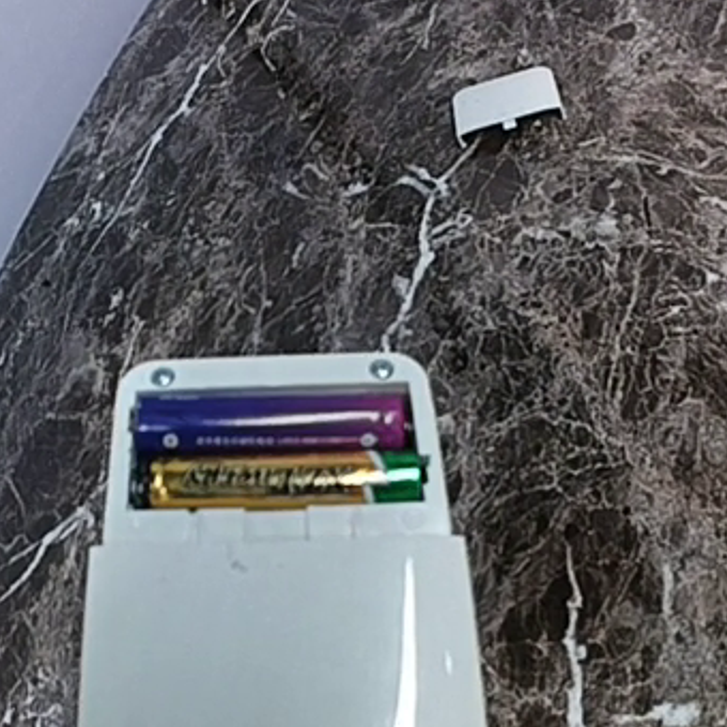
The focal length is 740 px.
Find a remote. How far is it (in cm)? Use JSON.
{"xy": [279, 713], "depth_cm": 9.0}
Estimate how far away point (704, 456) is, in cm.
22.2
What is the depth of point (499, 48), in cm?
35.5
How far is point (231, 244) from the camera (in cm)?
40.2
